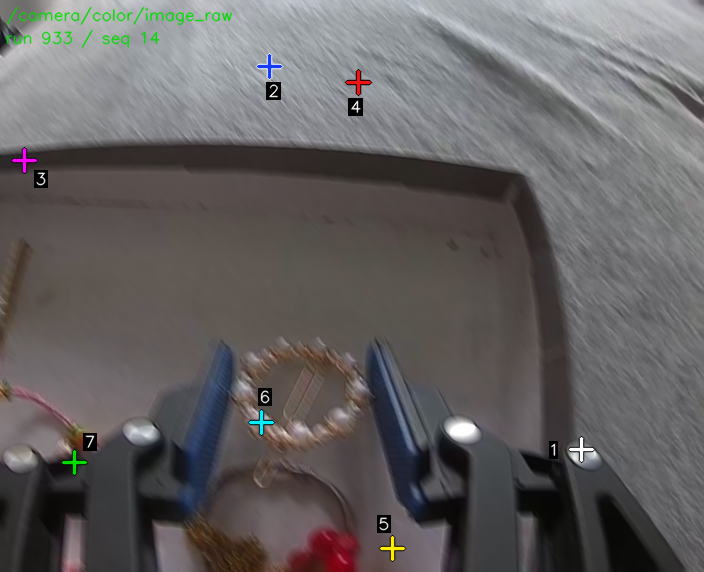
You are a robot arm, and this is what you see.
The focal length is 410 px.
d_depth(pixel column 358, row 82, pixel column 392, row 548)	123 mm
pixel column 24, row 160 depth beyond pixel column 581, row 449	82 mm
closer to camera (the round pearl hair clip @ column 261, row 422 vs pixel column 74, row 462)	pixel column 74, row 462
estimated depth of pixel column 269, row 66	239 mm
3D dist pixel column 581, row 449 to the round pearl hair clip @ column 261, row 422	83 mm
